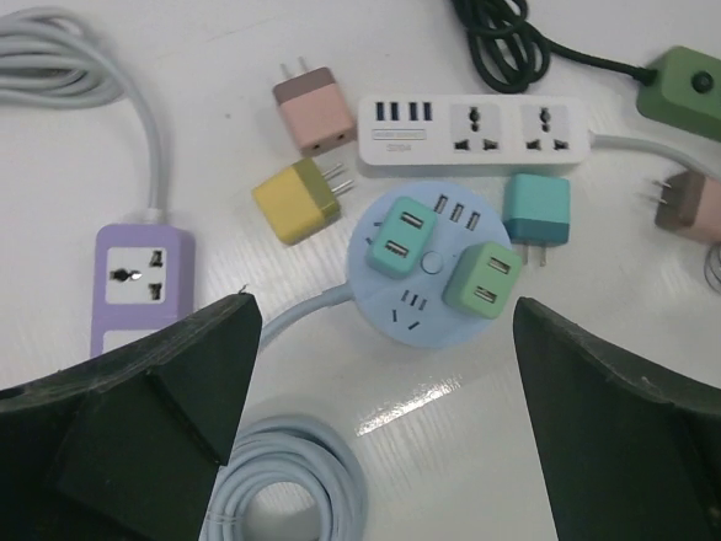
forward distance from the jaw tips along the gripper's axis to the yellow plug (cm): 13
lateral gap from the jaws to the green power strip (cm): right 23
the round light-blue power hub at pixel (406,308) forward distance from tips along the gripper's axis (cm): 8
camera depth of the green power strip (cm): 34
the yellow plug lateral offset from jaws (cm): left 6
